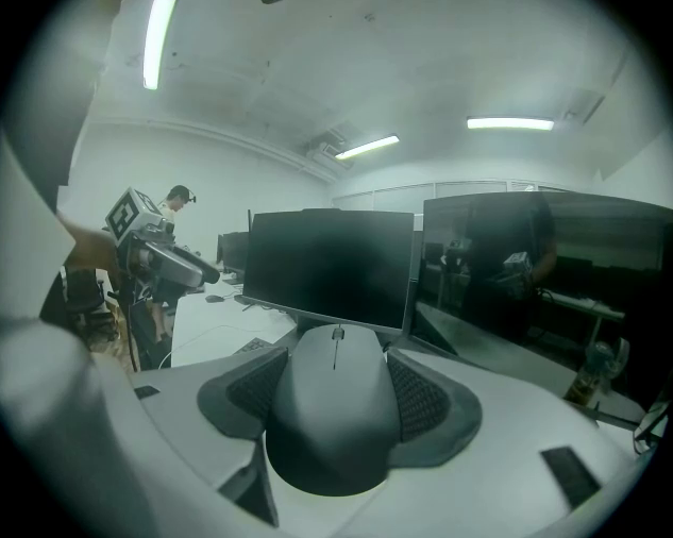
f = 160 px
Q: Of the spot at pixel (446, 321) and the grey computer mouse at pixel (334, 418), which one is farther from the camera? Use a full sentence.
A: Comparing how far the grey computer mouse at pixel (334, 418) and the spot at pixel (446, 321) are from the camera, the farther is the spot at pixel (446, 321).
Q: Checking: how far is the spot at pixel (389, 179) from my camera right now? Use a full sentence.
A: The distance between the lens and the spot at pixel (389, 179) is 290 cm.
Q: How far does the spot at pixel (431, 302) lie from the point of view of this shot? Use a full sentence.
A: In camera coordinates, the spot at pixel (431, 302) has a depth of 35 cm.
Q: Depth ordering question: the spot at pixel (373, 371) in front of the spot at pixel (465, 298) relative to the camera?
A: Yes
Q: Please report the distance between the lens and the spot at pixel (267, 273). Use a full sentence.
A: The image puts the spot at pixel (267, 273) at a depth of 51 cm.
